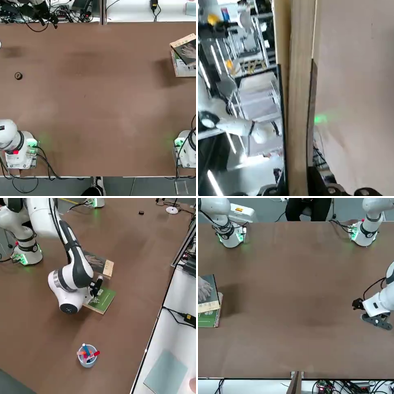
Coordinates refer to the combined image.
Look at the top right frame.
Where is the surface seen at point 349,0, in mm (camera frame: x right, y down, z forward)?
(127, -232, 454)

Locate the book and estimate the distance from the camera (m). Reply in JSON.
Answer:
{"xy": [299, 84], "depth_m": 0.104}

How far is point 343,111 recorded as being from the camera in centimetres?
67.3

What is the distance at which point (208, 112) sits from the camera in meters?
1.023

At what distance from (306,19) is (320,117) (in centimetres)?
95.7

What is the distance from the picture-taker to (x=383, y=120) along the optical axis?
0.426 metres

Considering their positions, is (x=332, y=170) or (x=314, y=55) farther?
(x=332, y=170)

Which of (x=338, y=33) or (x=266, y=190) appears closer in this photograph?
(x=266, y=190)

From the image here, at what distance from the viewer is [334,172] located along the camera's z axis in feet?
3.436

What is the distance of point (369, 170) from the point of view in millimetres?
566

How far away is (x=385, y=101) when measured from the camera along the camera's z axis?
400 millimetres

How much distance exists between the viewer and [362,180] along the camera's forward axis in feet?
2.126

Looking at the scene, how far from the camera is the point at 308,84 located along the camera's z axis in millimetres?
105

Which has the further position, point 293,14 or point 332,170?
point 332,170

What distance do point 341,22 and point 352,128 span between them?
0.329 m

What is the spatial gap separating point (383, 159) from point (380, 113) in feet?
0.430

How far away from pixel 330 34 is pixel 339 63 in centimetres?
9.9

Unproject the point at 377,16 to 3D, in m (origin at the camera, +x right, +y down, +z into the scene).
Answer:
(0.159, -0.160, 0.365)
